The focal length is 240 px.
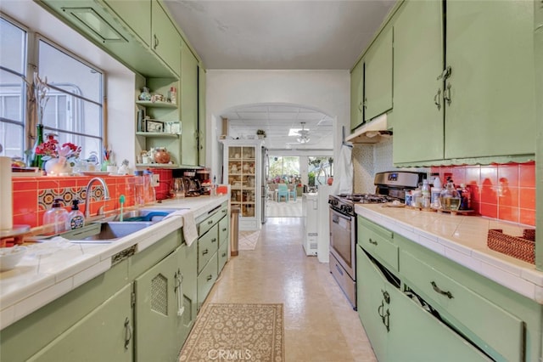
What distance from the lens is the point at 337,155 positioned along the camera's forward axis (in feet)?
11.0

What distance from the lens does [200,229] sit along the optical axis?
205 centimetres

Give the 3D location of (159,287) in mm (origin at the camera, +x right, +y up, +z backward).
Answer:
(-623, -590, -1330)

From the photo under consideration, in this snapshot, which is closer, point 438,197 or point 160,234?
point 160,234

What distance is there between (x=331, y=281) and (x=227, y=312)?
1231 mm

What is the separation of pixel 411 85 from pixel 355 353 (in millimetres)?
1914

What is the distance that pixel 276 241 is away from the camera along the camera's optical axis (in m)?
4.38

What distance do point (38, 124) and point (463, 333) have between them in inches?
92.3

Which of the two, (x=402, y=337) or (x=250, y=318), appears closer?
(x=402, y=337)

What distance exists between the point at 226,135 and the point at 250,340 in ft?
14.3

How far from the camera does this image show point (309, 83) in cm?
333

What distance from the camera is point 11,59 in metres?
1.38

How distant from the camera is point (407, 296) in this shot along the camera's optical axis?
1.20 m

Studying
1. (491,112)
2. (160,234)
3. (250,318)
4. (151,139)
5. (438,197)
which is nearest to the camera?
(491,112)

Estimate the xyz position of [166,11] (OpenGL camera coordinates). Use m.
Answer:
(-0.89, 1.45, -2.05)

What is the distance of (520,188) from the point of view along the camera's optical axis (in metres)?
1.26

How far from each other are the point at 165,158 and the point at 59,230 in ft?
4.01

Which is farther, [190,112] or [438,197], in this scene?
[190,112]

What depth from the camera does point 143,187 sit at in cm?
221

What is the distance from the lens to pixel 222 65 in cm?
319

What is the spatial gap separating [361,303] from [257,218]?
3.62 metres

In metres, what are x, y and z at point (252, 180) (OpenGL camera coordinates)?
(-0.44, 0.01, -5.59)

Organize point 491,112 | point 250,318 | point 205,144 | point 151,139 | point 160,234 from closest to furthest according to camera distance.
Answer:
point 491,112 < point 160,234 < point 250,318 < point 151,139 < point 205,144
